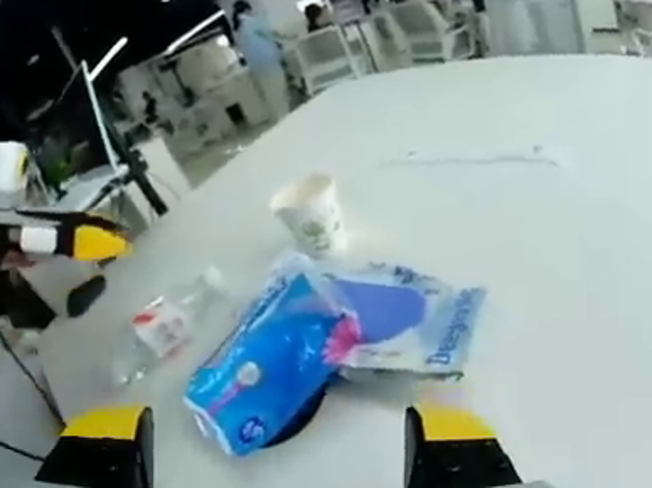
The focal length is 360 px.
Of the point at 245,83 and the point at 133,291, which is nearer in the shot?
the point at 133,291

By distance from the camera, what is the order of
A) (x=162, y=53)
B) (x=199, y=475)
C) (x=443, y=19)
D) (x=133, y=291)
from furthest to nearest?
(x=162, y=53)
(x=443, y=19)
(x=133, y=291)
(x=199, y=475)

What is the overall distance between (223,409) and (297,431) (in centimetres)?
5.9

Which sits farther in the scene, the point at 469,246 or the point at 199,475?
the point at 469,246

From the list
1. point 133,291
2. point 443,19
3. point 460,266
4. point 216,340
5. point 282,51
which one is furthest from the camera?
point 282,51

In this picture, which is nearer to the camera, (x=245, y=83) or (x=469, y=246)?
(x=469, y=246)

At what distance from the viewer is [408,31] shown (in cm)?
249.6

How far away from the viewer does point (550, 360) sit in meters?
0.213

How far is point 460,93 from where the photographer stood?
688 mm

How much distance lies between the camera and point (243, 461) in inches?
9.20

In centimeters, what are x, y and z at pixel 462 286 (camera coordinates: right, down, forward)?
(11.9, 3.6, 29.2)

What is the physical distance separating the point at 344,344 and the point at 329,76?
122.07 inches

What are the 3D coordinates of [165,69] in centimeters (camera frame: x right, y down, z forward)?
(-222.4, -256.7, 434.9)

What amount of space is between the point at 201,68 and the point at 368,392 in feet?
17.192

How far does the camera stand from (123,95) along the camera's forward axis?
4.275 m

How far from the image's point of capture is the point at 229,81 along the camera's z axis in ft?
14.248

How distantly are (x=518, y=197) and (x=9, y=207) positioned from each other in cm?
52.1

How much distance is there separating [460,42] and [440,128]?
8.195ft

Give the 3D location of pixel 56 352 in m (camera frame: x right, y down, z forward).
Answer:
(-0.446, 0.186, 0.453)

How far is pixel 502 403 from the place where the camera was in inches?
8.08

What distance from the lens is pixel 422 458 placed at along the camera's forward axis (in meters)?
0.077

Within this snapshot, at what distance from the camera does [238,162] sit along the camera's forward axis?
0.844 m

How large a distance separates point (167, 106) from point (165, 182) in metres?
3.185
